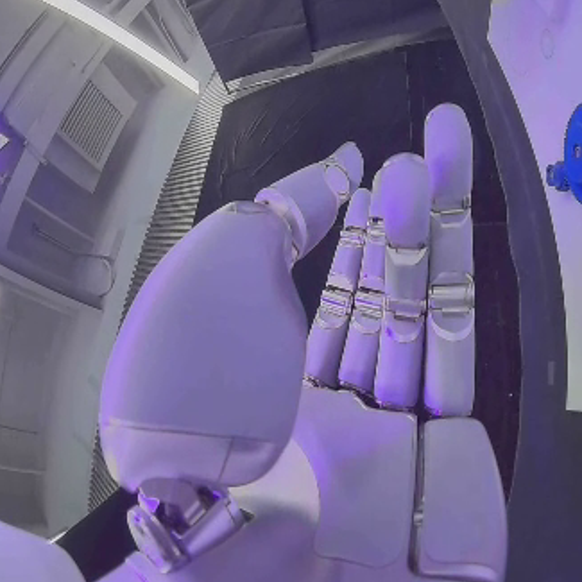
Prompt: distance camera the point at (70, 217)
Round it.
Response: Around 126cm

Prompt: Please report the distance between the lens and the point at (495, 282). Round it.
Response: Around 55cm

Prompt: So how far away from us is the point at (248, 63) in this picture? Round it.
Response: Around 109cm

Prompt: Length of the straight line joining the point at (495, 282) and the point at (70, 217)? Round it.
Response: Around 226cm

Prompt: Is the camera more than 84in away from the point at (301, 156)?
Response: No

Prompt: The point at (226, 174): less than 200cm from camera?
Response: Yes

